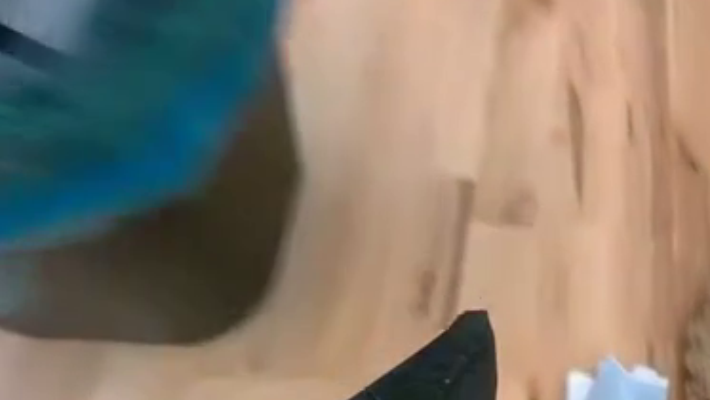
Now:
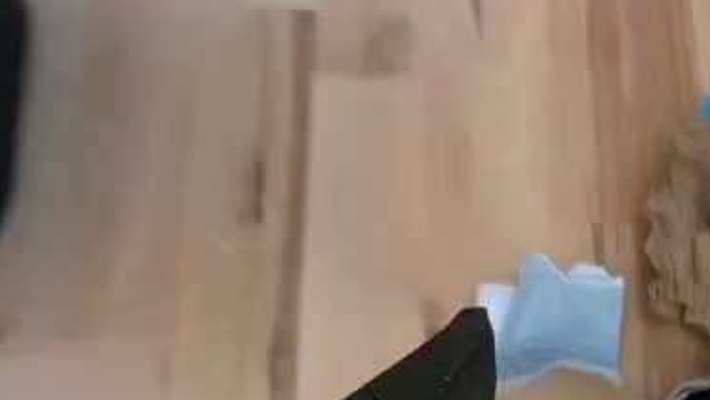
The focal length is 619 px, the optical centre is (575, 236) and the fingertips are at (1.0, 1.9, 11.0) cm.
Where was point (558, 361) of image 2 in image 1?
out of view
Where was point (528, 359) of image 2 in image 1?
out of view
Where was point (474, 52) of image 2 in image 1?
[576, 217]
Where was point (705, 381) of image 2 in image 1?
out of view
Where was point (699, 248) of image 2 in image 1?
out of view
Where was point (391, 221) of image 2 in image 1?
[511, 323]
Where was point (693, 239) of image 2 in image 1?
out of view
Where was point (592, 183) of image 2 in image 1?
[649, 314]
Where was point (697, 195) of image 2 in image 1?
out of view
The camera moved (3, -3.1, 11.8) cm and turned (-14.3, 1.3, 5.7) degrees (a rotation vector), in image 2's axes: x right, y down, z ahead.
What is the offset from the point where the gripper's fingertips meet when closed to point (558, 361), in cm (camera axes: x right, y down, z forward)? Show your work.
Match in image 1: out of view, so can't triangulate
Depth ~ 23.7 cm
Right of the camera = (x - centre x) * depth / focal length = (558 - 575) * 23.7 / 619 = -0.7 cm
Down from the camera = (y - centre y) * depth / focal length = (361 - 236) * 23.7 / 619 = 4.8 cm
Offset = (right, down, depth) - fingertips = (-0.7, 4.8, 23.7) - (1.0, 1.9, 11.0) = (-1.7, 2.9, 12.7) cm
Between the fingers? no
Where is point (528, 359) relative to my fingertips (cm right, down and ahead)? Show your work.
Match in image 1: out of view, so can't triangulate
Depth ~ 23.7 cm
Right of the camera = (x - centre x) * depth / focal length = (528 - 575) * 23.7 / 619 = -1.8 cm
Down from the camera = (y - centre y) * depth / focal length = (359 - 236) * 23.7 / 619 = 4.7 cm
Offset = (right, down, depth) - fingertips = (-1.8, 4.7, 23.7) - (1.0, 1.9, 11.0) = (-2.8, 2.8, 12.7) cm
Between the fingers? no
